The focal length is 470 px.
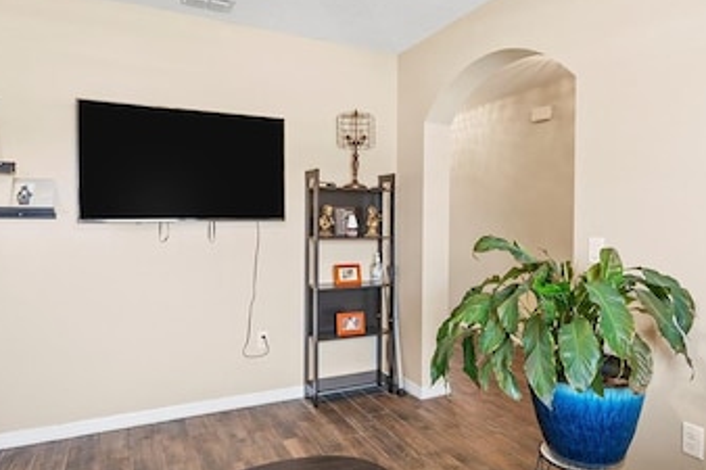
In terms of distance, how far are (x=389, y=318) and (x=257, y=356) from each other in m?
1.02

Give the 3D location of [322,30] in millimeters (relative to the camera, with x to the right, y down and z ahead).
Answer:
(-204, -1435, 3190)

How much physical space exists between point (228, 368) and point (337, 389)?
0.82m

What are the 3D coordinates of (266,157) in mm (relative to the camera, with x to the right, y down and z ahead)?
(-584, -539, 3187)

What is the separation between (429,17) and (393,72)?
2.47 feet

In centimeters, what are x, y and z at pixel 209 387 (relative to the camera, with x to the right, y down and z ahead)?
(-94, 100, 319)

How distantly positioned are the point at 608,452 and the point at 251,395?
7.62 feet

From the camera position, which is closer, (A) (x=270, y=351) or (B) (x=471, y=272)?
(A) (x=270, y=351)

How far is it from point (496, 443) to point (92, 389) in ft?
7.92

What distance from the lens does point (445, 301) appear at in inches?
138

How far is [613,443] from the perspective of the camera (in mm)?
1639

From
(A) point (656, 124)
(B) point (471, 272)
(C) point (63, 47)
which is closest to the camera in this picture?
(A) point (656, 124)

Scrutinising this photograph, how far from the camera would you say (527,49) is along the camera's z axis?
2.49 metres

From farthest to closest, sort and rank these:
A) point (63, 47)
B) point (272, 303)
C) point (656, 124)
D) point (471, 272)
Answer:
point (471, 272), point (272, 303), point (63, 47), point (656, 124)

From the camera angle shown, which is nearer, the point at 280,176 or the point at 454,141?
the point at 280,176

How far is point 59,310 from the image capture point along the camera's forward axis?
2.81 metres

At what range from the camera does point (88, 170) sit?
276 cm

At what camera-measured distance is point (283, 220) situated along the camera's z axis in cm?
329

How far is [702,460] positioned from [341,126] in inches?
109

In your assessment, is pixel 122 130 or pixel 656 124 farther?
pixel 122 130

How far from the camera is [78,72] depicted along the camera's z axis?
2.77 metres

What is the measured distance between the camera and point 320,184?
3.30 meters

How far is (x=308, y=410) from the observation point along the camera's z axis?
3239mm
